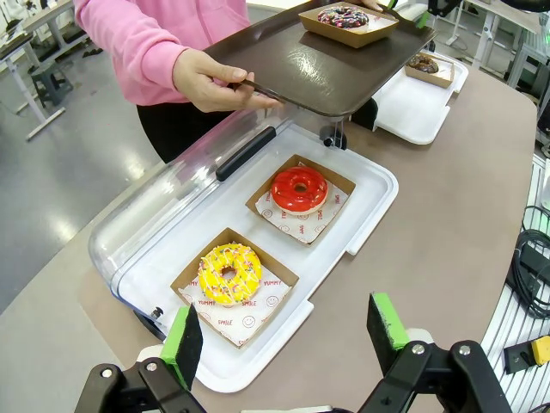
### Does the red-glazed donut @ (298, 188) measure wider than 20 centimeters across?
No.

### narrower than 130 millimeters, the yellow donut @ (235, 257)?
Yes.

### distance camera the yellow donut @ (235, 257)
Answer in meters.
Around 0.445 meters.

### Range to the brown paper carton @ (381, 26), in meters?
Around 0.461 meters.

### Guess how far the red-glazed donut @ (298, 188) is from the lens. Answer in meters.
Around 0.517 meters.

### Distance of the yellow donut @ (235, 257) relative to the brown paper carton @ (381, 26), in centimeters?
Around 46.3 centimeters.

